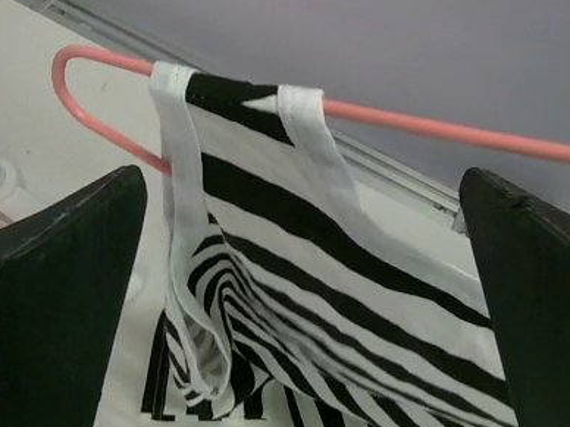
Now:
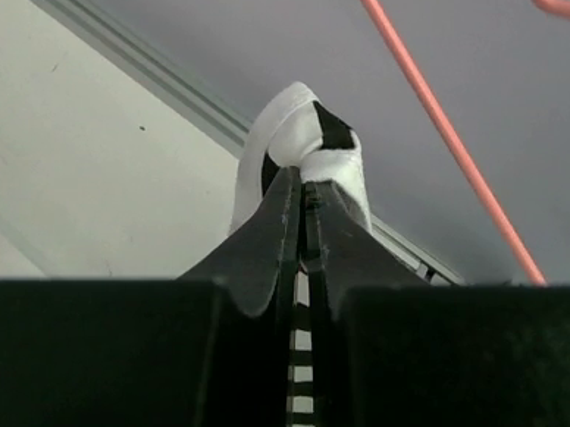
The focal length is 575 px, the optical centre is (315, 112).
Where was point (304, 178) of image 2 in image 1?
moved
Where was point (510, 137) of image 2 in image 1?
[510, 71]
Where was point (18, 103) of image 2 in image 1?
[78, 121]
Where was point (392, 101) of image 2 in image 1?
[399, 59]
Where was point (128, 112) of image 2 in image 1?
hidden
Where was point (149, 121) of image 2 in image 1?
hidden
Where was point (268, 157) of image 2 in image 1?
moved
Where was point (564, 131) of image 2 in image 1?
[557, 55]
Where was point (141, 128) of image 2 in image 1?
hidden
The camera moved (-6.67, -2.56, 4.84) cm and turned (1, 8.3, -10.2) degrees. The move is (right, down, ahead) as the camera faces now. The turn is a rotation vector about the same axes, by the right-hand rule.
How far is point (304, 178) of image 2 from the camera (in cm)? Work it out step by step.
Same point in image 1: it moved, so can't triangulate
Depth by eye ≈ 13.8 cm
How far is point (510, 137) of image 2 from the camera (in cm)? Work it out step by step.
Same point in image 1: (510, 71)
Lens distortion: small
Corrected for the turn = (510, 71) rotated by (-1, -8.3, 10.2) degrees = (424, 109)
Parallax in x = 424 - 510 = -86 px
Pixels from centre = 424 - 315 = 109 px
Depth = (focal length · move right - pixels from centre · move ahead) / parallax = (575 · (-6.67) - 109 · 4.84) / (-86) = (-3835.25 - 527.56) / (-86) = -4362.81 / (-86) = 50.7 cm
